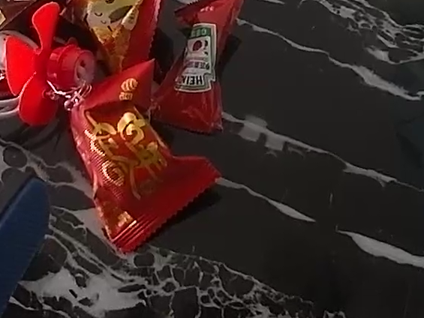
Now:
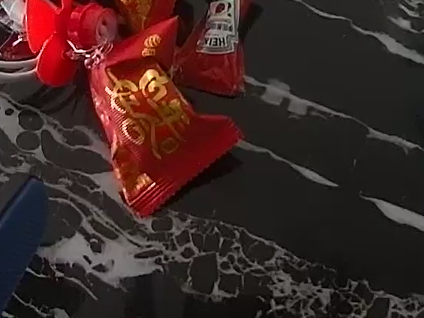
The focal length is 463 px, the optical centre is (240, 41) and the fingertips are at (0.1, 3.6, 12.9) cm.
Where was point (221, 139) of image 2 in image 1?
[198, 179]
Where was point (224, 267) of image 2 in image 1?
[204, 301]
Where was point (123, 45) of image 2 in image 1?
[101, 87]
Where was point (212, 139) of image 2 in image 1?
[189, 179]
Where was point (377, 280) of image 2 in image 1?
[353, 312]
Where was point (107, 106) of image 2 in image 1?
[87, 146]
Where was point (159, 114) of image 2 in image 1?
[137, 157]
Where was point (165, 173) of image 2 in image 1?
[145, 212]
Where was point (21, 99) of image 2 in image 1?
[5, 135]
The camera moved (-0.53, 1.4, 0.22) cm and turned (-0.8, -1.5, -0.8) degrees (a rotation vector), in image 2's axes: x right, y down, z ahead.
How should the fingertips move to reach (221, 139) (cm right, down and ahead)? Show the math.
Same point in image 1: (198, 179)
Lens distortion: too large to triangulate
Estimated depth ≈ 17.5 cm
Right of the camera = (x - centre x) · depth / focal length = (221 - 240) · 17.5 / 463 = -0.7 cm
Down from the camera = (y - centre y) · depth / focal length = (139 - 41) · 17.5 / 463 = 3.7 cm
From the fingertips = (right, down, depth) - fingertips = (-0.7, 3.7, 17.5) - (0.1, 3.6, 12.9) = (-0.8, 0.1, 4.6) cm
Is that point where the fingertips would close? no
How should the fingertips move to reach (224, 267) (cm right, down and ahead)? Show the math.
Same point in image 1: (204, 301)
Lens distortion: too large to triangulate
Estimated depth ≈ 16.3 cm
Right of the camera ≈ -0.7 cm
Down from the camera ≈ 8.7 cm
From the fingertips = (right, down, depth) - fingertips = (-0.7, 8.7, 16.3) - (0.1, 3.6, 12.9) = (-0.8, 5.1, 3.4) cm
Is that point where the fingertips would close? no
